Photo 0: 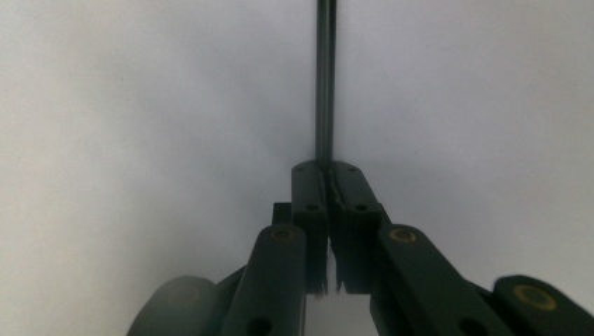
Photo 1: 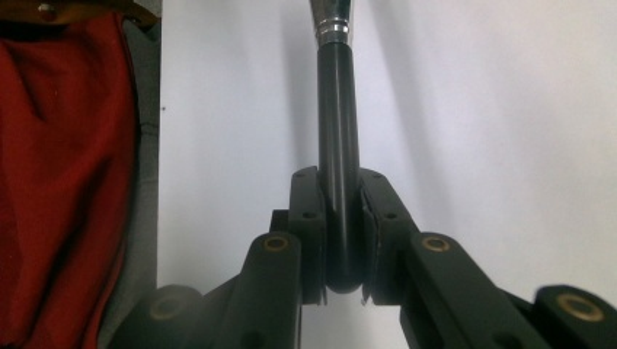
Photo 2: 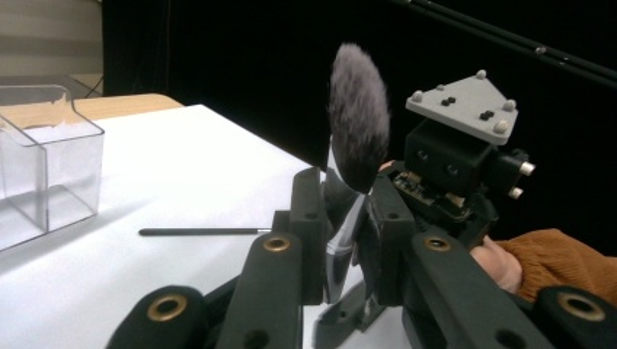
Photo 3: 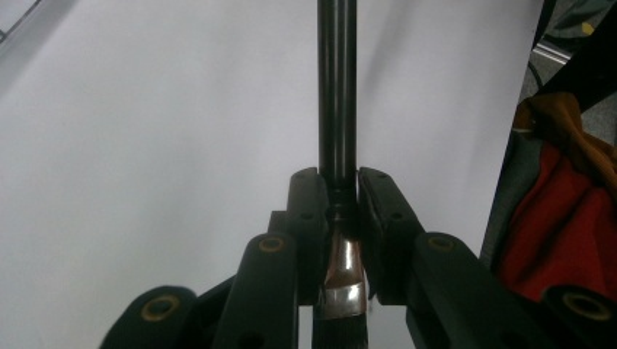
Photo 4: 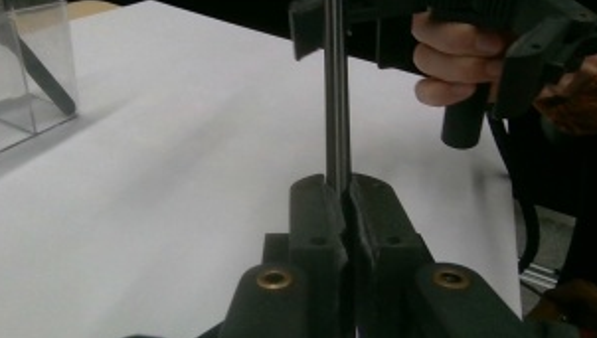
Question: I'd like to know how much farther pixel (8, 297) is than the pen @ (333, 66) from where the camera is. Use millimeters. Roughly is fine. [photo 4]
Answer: ~78 millimeters

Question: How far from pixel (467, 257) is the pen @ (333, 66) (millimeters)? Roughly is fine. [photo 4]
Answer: ~206 millimeters

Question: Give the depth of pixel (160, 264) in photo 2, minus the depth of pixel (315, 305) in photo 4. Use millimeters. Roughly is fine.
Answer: 189 millimeters

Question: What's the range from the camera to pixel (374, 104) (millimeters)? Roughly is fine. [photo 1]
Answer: ~171 millimeters

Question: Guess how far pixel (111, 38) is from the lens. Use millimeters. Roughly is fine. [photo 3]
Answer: ~206 millimeters

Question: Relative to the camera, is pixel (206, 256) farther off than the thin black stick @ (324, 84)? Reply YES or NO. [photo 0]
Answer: YES

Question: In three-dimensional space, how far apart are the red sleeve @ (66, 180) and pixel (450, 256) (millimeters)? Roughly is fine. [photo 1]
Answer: ~228 millimeters

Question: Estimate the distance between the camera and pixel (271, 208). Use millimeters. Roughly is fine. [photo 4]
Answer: ~276 millimeters

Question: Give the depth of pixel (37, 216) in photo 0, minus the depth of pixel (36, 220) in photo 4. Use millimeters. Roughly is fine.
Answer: -116 millimeters

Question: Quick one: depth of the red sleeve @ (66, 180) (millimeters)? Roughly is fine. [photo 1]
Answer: ~200 millimeters

